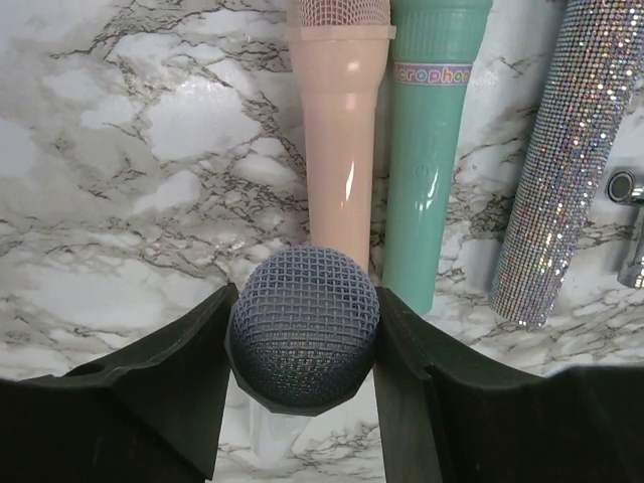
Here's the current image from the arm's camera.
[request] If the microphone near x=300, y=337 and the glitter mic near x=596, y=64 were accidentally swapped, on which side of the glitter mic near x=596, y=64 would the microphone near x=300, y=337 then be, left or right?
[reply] right
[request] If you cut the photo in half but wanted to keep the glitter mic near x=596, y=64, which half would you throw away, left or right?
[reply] left
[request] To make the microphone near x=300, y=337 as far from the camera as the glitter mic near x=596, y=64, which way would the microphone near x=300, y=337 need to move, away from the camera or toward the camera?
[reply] away from the camera
